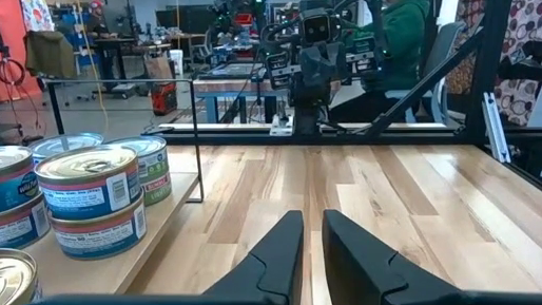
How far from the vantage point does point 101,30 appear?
4284 millimetres

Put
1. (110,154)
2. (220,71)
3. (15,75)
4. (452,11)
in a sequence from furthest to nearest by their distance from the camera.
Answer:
(15,75) > (452,11) > (220,71) > (110,154)

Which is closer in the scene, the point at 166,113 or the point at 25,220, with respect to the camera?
the point at 25,220

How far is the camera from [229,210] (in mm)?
487

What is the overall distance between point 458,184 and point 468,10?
310.8cm

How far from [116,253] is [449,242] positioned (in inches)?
14.21

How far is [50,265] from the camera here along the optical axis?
31.2cm

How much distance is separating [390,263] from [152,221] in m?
0.354

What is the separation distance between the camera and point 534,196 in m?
0.477

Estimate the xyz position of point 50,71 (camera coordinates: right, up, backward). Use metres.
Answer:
(-2.536, 0.930, -4.050)

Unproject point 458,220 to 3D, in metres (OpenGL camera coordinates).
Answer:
(0.244, -0.088, -0.429)

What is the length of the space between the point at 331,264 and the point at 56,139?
464mm

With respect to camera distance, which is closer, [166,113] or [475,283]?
[475,283]

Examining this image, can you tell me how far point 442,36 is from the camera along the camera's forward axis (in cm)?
205.5

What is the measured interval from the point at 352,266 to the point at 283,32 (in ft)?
1.772

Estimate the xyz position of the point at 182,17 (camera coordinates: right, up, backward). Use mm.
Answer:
(-1041, 1602, -4172)

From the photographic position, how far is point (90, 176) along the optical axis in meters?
0.295

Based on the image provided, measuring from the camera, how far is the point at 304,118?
0.737 meters

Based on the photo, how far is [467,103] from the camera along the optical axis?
0.684 m

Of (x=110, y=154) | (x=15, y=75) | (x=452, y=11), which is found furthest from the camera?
(x=15, y=75)

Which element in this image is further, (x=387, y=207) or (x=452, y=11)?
(x=452, y=11)

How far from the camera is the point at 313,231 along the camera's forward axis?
1.392 feet
